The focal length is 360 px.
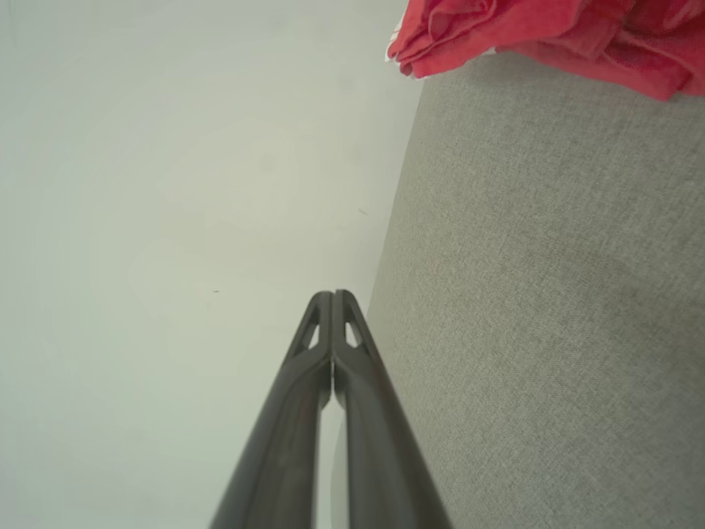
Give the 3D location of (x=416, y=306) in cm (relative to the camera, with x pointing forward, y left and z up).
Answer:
(34.2, -6.0, -4.0)

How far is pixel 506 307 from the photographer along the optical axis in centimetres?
20.9

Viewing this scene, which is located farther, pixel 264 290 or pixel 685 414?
pixel 264 290

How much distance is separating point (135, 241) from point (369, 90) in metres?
0.438

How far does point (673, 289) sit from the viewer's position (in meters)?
0.126

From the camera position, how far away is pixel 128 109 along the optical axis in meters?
0.516

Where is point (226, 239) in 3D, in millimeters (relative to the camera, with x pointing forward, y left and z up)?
(606, 211, 43)

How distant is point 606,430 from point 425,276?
201mm

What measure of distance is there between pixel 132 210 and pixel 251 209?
0.609 ft

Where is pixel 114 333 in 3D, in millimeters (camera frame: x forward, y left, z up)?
(631, 430, -124)

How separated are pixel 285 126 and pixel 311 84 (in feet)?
0.220

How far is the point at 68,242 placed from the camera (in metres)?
0.555

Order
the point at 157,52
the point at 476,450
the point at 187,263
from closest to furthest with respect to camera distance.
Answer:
the point at 476,450, the point at 157,52, the point at 187,263

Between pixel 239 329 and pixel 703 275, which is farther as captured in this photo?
pixel 239 329

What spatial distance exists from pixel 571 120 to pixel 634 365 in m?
0.119

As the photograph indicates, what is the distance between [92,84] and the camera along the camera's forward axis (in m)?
0.494

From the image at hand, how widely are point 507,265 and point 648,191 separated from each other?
0.270ft

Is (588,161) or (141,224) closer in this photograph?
(588,161)

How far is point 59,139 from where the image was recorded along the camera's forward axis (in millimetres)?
504

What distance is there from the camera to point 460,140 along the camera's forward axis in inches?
11.96

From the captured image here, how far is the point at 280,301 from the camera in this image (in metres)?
0.661

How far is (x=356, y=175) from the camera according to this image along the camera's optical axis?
58.6 centimetres

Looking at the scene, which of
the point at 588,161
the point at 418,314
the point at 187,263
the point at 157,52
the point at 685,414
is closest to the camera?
the point at 685,414
